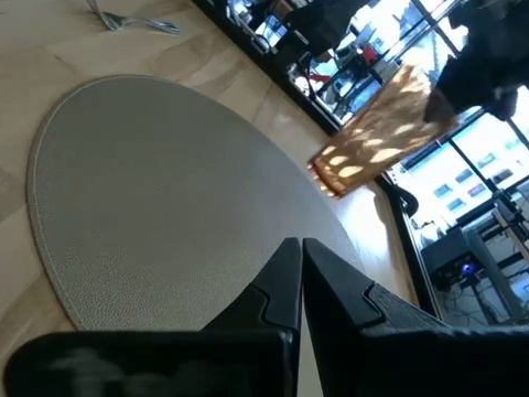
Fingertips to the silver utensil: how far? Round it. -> 40 cm
